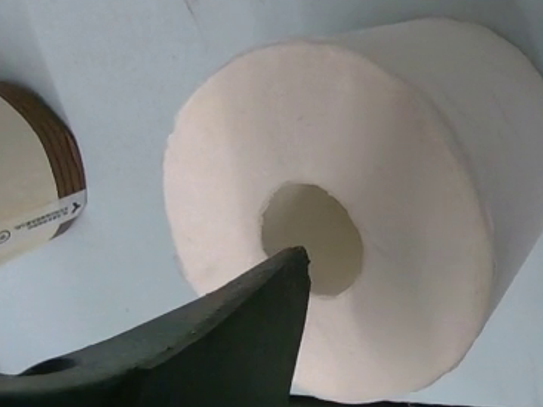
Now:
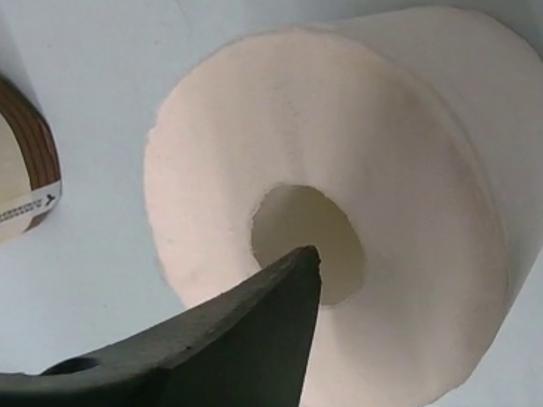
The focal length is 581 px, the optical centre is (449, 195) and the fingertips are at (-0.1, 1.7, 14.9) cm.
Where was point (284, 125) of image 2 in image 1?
[290, 128]
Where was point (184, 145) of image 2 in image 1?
[200, 149]
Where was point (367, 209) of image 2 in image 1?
[366, 205]
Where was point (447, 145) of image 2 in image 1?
[441, 147]
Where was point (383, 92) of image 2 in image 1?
[381, 98]
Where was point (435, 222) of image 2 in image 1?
[429, 218]
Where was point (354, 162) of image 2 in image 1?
[354, 161]
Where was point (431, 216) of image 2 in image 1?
[424, 210]
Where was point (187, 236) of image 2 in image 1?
[203, 233]
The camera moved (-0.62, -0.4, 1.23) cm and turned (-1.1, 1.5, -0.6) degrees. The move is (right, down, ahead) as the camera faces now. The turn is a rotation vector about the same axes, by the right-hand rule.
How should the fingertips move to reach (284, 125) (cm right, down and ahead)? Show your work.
In image 1: (290, 128)
Lens distortion: small, but the shift is too small to rely on once the turn is undone
Estimated depth ≈ 14.3 cm
Right of the camera = (x - centre x) × depth / focal length = (284 - 449) × 14.3 / 581 = -4.1 cm
Down from the camera = (y - centre y) × depth / focal length = (125 - 195) × 14.3 / 581 = -1.7 cm
From the fingertips = (right, down, depth) - fingertips = (-4.1, -1.7, 14.3) - (-0.1, 1.7, 14.9) = (-4.0, -3.4, -0.6) cm
Would the fingertips close on that exact spot? no
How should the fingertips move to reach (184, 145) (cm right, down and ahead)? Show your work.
In image 1: (200, 149)
Lens distortion: small, but the shift is too small to rely on once the turn is undone
Estimated depth ≈ 15.6 cm
Right of the camera = (x - centre x) × depth / focal length = (184 - 449) × 15.6 / 581 = -7.1 cm
Down from the camera = (y - centre y) × depth / focal length = (145 - 195) × 15.6 / 581 = -1.3 cm
From the fingertips = (right, down, depth) - fingertips = (-7.1, -1.3, 15.6) - (-0.1, 1.7, 14.9) = (-7.0, -3.0, 0.7) cm
Would the fingertips close on that exact spot? no
